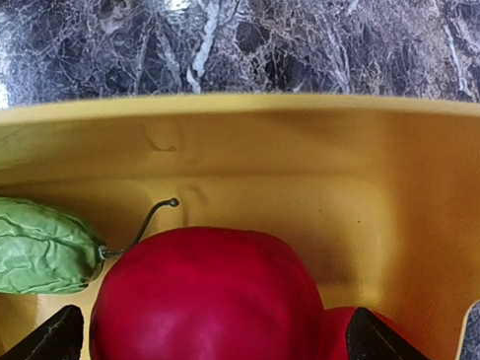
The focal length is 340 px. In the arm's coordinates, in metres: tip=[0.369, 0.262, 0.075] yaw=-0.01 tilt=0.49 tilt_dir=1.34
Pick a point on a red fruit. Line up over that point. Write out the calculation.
Red fruit: at (205, 311)
Going straight down, the gripper lands at: (215, 329)
Error right in the picture ≈ -0.004 m
Error up in the picture ≈ 0.013 m
Picture right, in the arm's axes = (cos(yaw), sin(yaw)) = (cos(-0.01), sin(-0.01)) = (1.000, -0.010)
Picture up, in the arm's axes = (-sin(yaw), cos(yaw)) = (0.010, 1.000)
Move = error right · picture right + error up · picture up = -0.004 · (1.000, -0.010) + 0.013 · (0.010, 1.000) = (-0.004, 0.013) m
Target = tip + move = (0.369, 0.262) + (-0.004, 0.013) = (0.365, 0.275) m
Distance to move = √((-0.004)² + 0.013²) = 0.014 m
Lined up to begin with (within 0.02 m)? 0.014 < 0.02, so yes
